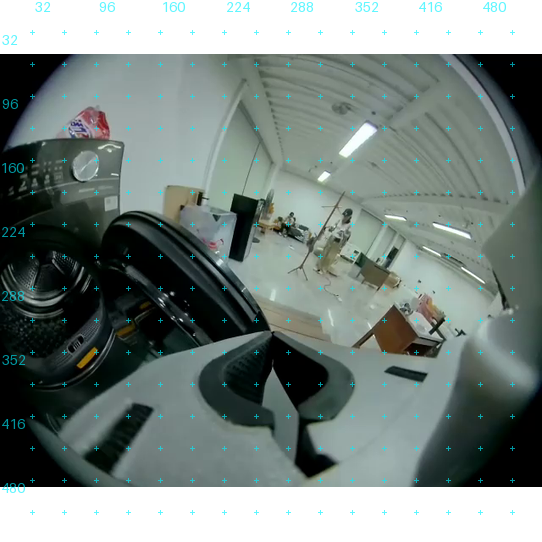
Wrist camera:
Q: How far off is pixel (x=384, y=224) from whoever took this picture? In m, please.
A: 4.58 meters.
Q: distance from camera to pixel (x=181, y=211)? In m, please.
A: 1.21 meters or so.
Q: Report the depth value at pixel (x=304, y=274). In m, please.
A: About 2.52 meters.
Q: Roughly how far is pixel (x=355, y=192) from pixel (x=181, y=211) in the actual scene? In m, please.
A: 5.79 meters or so.
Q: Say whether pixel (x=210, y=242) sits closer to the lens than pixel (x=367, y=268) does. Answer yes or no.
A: yes
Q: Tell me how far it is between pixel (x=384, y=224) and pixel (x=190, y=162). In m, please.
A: Approximately 7.14 meters.
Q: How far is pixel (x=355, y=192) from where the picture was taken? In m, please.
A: Close to 4.11 meters.
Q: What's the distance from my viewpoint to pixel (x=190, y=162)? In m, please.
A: Close to 1.03 meters.
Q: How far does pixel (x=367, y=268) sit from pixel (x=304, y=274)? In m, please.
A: Approximately 2.56 meters.
